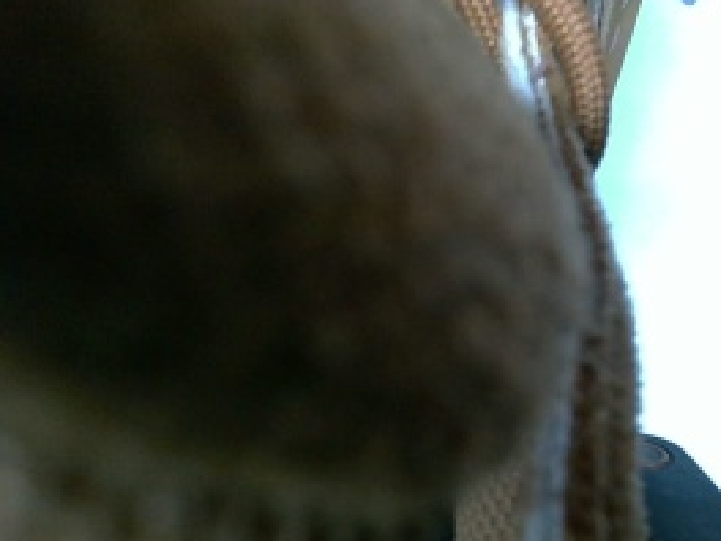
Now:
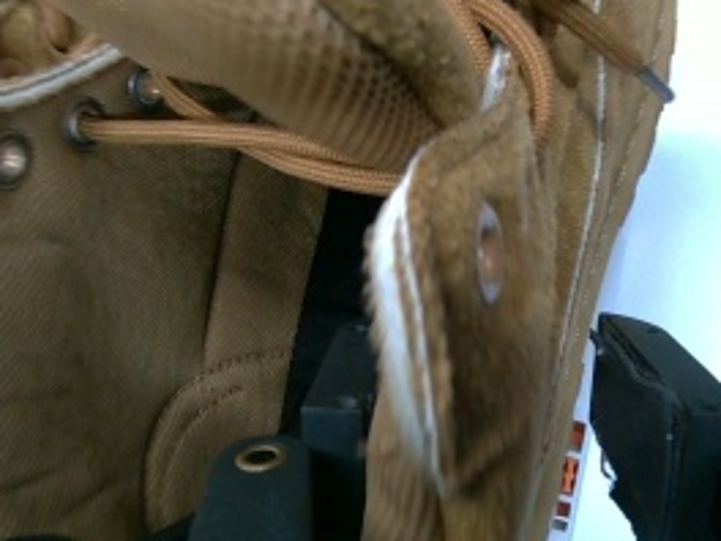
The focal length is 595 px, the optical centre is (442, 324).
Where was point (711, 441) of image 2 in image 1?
moved
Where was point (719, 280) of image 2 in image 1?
out of view
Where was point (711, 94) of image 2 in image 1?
out of view
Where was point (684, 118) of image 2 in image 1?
out of view
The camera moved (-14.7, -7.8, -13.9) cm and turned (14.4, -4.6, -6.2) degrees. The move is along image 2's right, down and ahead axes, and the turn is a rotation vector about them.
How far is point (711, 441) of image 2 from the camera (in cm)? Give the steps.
In image 1: it moved, so can't triangulate
Depth by eye ≈ 7.3 cm
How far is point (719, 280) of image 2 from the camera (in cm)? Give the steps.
In image 1: out of view, so can't triangulate
Depth by eye ≈ 33.9 cm
